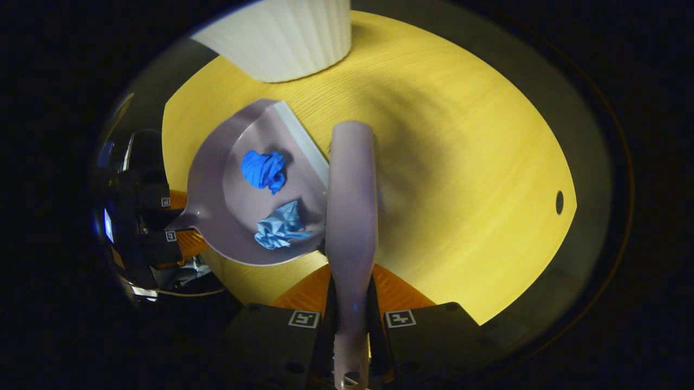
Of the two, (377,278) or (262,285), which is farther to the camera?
(262,285)

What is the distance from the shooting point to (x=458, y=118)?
14.8cm

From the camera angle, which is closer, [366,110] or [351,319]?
[351,319]

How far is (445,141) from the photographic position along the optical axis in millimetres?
154

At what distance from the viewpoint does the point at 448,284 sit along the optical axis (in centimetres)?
16.8

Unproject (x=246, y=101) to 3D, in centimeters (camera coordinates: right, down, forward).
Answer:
(-14.1, -15.5, 17.2)

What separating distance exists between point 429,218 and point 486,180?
3.53 inches

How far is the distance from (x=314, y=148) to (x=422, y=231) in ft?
0.488

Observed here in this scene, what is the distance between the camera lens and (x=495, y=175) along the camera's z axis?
0.489 ft

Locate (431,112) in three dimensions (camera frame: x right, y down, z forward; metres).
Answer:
(0.091, -0.107, 0.151)

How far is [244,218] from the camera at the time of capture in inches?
7.62

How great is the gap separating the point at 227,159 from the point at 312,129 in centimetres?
13.0

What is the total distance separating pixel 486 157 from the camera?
0.149 m

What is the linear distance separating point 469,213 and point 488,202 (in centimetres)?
3.3

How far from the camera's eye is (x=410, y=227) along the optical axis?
16.9 cm

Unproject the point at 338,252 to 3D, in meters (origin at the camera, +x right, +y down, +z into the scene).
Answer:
(-0.006, 0.038, 0.105)

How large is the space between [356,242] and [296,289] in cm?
5.4

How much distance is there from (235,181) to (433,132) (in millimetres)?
247

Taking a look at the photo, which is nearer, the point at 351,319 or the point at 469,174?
the point at 351,319

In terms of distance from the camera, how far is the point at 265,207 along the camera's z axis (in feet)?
0.618

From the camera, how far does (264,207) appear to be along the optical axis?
189 mm

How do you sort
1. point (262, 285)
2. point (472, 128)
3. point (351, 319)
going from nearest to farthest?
point (351, 319) < point (472, 128) < point (262, 285)

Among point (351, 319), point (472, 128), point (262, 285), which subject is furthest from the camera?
point (262, 285)
